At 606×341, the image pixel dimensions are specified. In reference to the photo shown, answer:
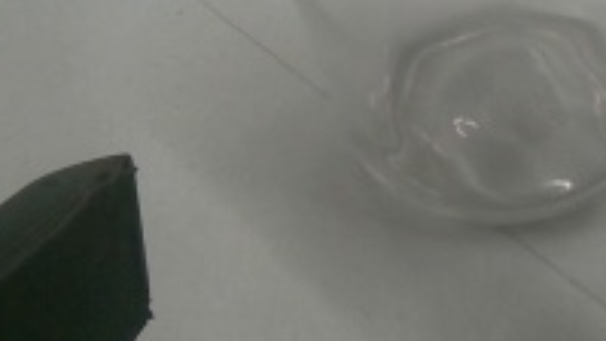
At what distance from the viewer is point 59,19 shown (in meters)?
0.254

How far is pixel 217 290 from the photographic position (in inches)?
6.62

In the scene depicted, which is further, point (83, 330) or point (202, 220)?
point (202, 220)

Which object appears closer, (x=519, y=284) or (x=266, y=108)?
(x=519, y=284)

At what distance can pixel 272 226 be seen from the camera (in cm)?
17.4

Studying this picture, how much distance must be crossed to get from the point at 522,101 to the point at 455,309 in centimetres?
6.2

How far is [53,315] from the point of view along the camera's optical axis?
7.5 centimetres

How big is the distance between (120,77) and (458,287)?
0.440ft

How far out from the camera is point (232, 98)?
0.206m

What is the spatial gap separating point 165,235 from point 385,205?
58mm

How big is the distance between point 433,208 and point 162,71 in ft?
0.346

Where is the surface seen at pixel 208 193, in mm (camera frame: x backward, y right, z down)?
(-187, -25, 6)

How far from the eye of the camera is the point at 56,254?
0.075 meters

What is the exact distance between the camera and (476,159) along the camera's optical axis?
168 millimetres

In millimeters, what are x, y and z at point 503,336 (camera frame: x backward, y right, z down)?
(-140, 44, 36)

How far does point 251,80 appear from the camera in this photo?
0.684 feet

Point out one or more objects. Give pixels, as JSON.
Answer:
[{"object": "jar", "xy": [497, 31]}]
